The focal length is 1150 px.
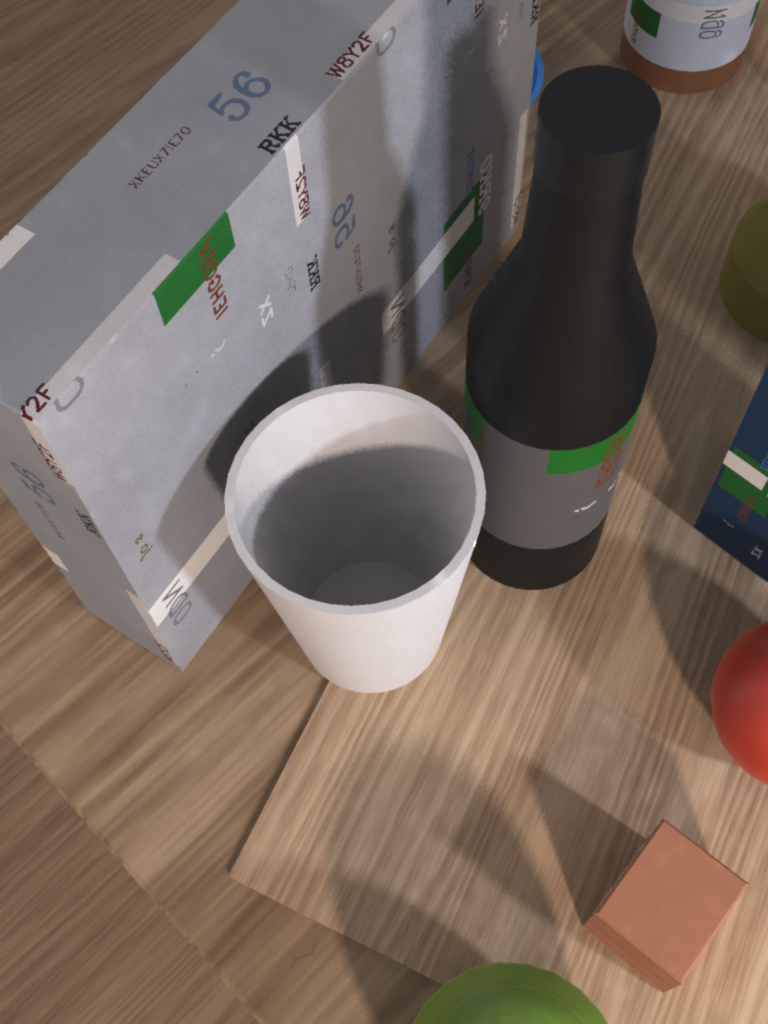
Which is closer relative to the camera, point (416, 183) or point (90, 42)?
point (416, 183)

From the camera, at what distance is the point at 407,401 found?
385 millimetres

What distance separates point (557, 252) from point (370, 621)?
0.126m

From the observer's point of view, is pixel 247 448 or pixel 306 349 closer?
pixel 247 448

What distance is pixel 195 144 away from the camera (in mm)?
337

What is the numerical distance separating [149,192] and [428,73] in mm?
120

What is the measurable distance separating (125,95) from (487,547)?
1.312 metres

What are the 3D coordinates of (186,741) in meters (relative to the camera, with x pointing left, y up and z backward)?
(0.078, -0.091, -0.454)

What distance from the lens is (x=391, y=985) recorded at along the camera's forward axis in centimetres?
41.0

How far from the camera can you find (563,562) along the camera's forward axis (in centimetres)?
45.5

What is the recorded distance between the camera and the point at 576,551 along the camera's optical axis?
0.451 m

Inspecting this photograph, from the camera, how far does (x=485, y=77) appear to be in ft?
1.439

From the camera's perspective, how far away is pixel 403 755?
0.445 meters

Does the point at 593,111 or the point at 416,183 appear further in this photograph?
the point at 416,183

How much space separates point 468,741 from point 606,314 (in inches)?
7.47

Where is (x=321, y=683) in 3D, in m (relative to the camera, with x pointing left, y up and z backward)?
(0.025, -0.069, -0.462)

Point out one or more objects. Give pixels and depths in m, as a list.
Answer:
- cup (358, 527): 0.457 m
- block (666, 907): 0.382 m

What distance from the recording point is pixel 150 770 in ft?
1.473
